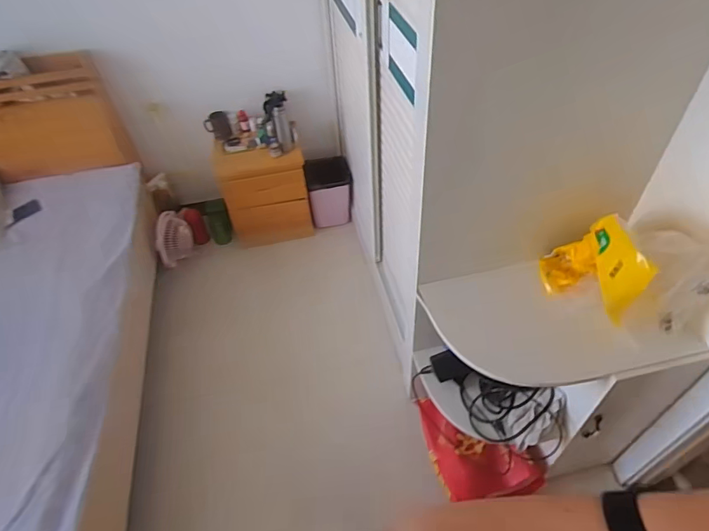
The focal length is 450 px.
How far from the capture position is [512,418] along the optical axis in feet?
4.127

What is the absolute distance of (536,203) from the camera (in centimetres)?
95.2

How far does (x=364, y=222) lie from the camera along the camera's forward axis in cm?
220.5

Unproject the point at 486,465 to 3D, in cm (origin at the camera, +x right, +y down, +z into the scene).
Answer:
(40.9, 61.7, 138.0)

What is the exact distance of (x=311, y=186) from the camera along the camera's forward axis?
222.1cm

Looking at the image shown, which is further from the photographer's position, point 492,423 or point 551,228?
point 492,423

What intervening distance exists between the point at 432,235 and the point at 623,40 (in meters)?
0.519

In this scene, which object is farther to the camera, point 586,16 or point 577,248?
point 577,248

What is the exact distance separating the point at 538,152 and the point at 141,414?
1526 mm

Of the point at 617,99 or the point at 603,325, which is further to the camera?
the point at 603,325

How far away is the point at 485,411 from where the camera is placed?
4.198 ft

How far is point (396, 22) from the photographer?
3.906ft

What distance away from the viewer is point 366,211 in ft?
7.115

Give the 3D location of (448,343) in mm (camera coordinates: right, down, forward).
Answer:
(229, 190, 1085)

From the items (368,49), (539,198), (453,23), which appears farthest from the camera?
(368,49)

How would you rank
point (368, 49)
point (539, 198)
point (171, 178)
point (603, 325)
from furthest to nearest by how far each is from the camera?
point (171, 178), point (368, 49), point (603, 325), point (539, 198)

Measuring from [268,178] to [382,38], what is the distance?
0.900 m

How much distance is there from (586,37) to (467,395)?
0.954 metres

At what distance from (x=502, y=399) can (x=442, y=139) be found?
80.6 cm

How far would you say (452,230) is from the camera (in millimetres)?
994

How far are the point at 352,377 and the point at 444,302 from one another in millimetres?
1232

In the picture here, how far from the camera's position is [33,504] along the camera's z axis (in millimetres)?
1114

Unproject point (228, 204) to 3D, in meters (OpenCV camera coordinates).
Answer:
(-0.569, -0.274, 2.017)
